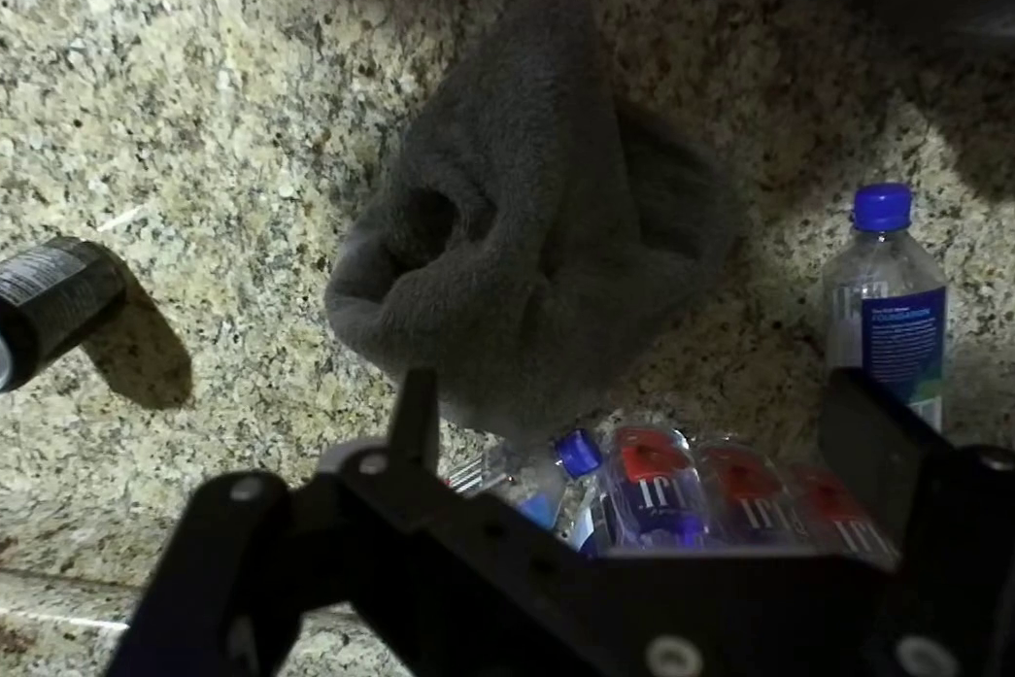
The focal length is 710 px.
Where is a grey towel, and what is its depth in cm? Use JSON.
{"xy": [518, 240], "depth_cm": 33.9}
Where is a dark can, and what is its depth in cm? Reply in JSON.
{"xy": [23, 309], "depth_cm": 39.2}
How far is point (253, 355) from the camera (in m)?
0.51
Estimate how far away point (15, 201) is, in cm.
47.1
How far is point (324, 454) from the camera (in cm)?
54.6
